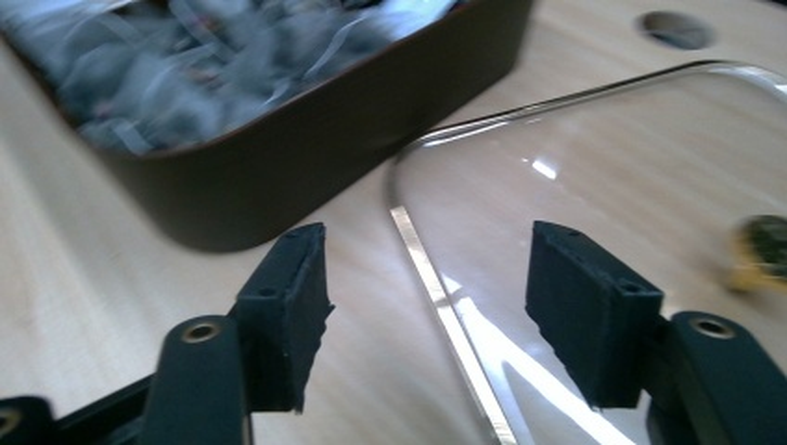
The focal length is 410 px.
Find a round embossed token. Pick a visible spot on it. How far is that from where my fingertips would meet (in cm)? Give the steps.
Where the fingertips would meet: pixel (424, 245), depth: about 11.2 cm
Round embossed token: pixel (761, 236), depth: about 15.7 cm
Forward = object depth - fingertip depth = 15.7 - 11.2 = 4.5 cm
Right of the fingertips: about 13.5 cm
Down from the fingertips: about -0.1 cm
Straight-line distance = sqrt(forward^2 + right^2 + down^2) = sqrt(4.5^2 + 13.5^2 + (-0.1)^2) = 14.2 cm
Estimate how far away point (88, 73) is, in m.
0.160
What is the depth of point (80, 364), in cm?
15.0
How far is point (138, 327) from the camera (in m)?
0.157
